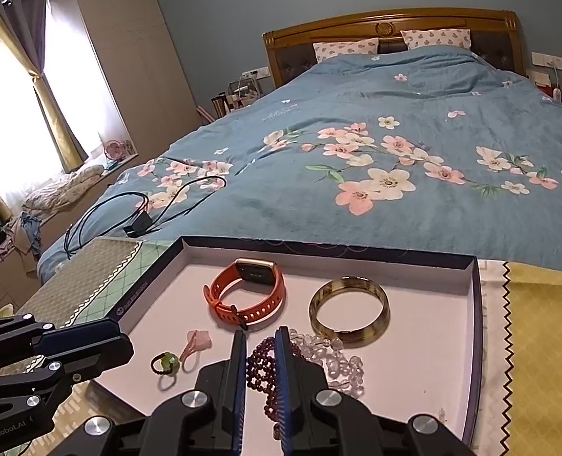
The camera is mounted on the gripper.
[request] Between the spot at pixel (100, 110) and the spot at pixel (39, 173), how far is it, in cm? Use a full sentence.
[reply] The segment joining the spot at pixel (39, 173) and the spot at pixel (100, 110) has a length of 72.3 cm.
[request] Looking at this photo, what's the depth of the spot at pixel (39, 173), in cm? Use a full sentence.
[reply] The camera is separated from the spot at pixel (39, 173) by 192.3 cm.
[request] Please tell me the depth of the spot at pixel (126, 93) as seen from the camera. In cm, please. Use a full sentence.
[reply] In this image, the depth of the spot at pixel (126, 93) is roughly 214.7 cm.
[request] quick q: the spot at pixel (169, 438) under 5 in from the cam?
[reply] Yep.
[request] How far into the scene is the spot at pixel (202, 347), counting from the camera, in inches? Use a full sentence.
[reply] The depth of the spot at pixel (202, 347) is 9.3 in.
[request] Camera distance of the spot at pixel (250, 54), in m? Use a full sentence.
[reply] The spot at pixel (250, 54) appears at a camera distance of 2.281 m.
